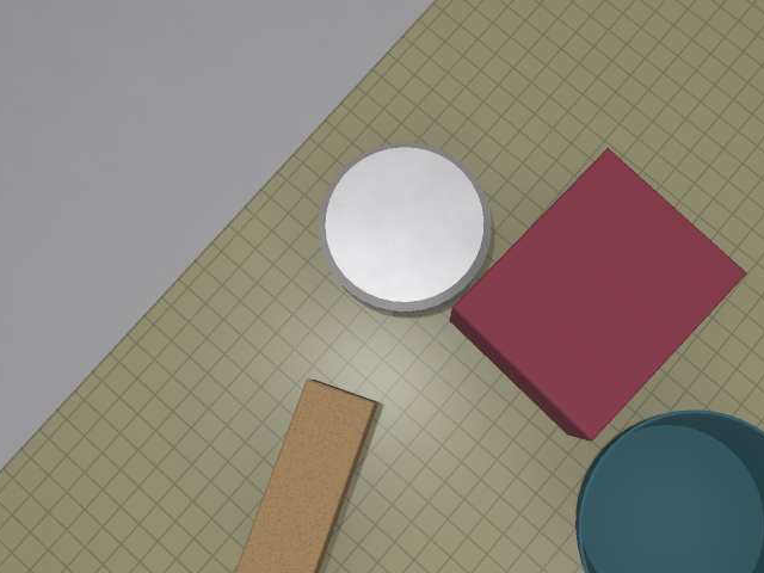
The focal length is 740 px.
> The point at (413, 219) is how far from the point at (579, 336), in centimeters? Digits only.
9.8
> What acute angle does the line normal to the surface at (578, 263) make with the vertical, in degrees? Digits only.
0
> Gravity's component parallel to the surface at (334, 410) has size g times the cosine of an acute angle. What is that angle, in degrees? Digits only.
90
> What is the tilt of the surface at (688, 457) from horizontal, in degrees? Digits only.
0
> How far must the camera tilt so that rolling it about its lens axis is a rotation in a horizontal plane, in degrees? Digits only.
10
